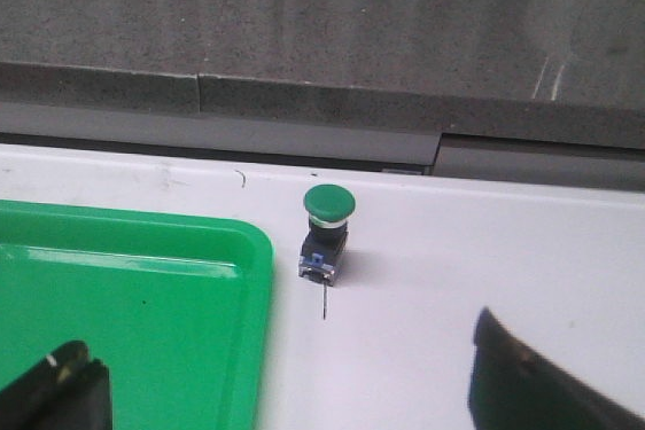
From which side should air be blown at the green tray seen at (164,294) to move it away from the photo's middle, right or left?
right
Would a gripper starting at the left edge of the image have less or more risk of hitting the green tray seen at (164,294) than one at the right edge?
more
